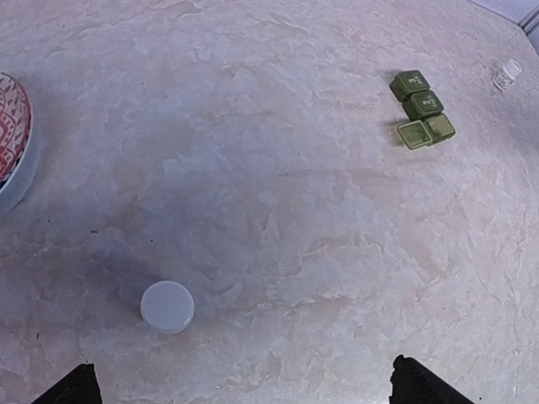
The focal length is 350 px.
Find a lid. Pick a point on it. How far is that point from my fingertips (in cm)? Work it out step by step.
Where the fingertips would meet: at (246, 384), depth ~ 9.4 cm
Lid: at (167, 305), depth ~ 18.9 cm
Ahead = object depth - fingertip depth = 18.9 - 9.4 = 9.5 cm
Right of the fingertips ~ -4.3 cm
Down from the fingertips ~ 0.2 cm
Straight-line distance = sqrt(ahead**2 + right**2 + down**2) = sqrt(9.5**2 + (-4.3)**2 + 0.2**2) = 10.4 cm
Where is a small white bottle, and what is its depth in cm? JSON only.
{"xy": [505, 76], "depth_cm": 39.5}
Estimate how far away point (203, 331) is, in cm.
24.2
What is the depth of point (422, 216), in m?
0.308
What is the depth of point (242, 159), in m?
0.291
